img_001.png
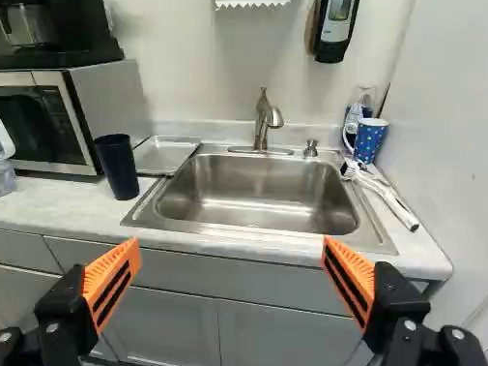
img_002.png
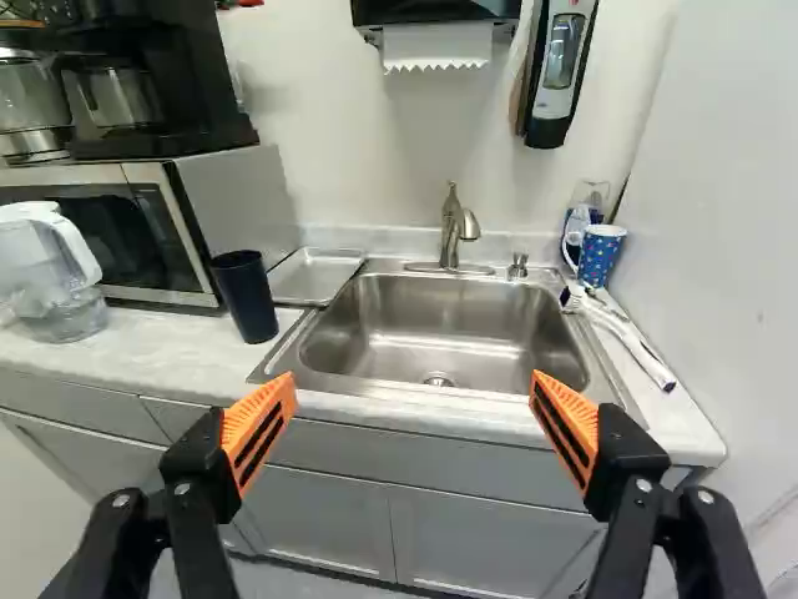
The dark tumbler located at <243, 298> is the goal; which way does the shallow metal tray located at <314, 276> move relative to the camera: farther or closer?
closer

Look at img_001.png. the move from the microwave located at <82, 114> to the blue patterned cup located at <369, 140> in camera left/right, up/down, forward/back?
right by 82.0 cm, down by 3.9 cm and forward by 13.1 cm

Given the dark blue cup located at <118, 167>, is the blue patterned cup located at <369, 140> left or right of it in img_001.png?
right

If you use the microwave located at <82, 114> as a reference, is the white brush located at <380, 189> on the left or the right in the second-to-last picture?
right

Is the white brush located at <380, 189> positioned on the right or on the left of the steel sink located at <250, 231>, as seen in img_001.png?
right

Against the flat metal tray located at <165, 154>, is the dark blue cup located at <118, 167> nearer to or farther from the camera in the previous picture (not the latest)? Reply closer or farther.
closer

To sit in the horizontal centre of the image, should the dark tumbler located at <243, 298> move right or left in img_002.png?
right

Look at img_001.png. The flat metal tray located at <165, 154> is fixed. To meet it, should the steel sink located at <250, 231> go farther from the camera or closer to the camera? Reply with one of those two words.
farther

